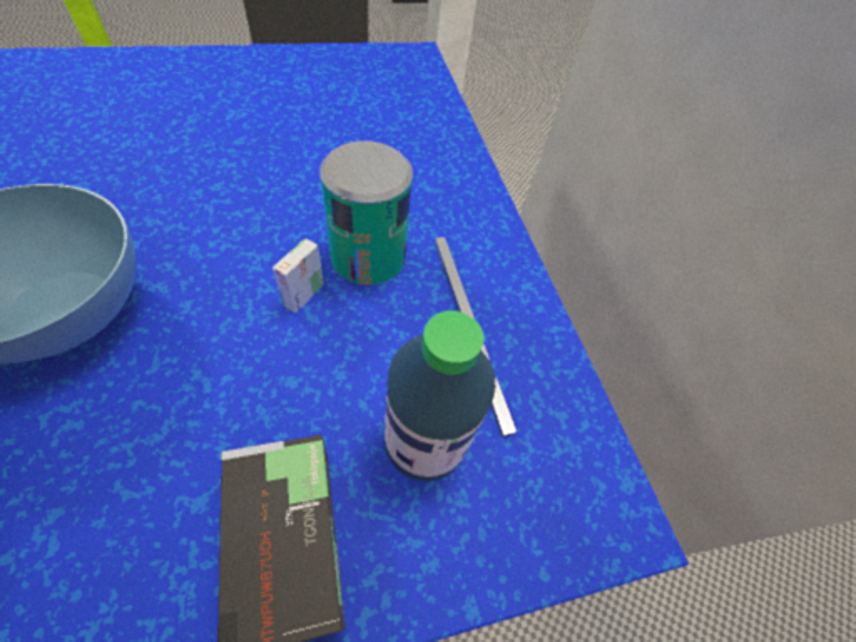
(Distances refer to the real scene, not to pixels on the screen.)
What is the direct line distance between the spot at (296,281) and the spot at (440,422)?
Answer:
20 cm
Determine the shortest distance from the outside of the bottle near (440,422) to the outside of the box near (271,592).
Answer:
4 cm
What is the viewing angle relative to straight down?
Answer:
34 degrees
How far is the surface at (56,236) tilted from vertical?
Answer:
37 degrees
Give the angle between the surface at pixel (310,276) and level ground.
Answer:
90 degrees
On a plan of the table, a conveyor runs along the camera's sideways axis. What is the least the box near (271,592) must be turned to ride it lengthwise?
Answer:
77 degrees
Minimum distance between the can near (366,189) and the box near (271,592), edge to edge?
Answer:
16 cm
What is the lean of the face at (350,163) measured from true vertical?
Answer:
90 degrees
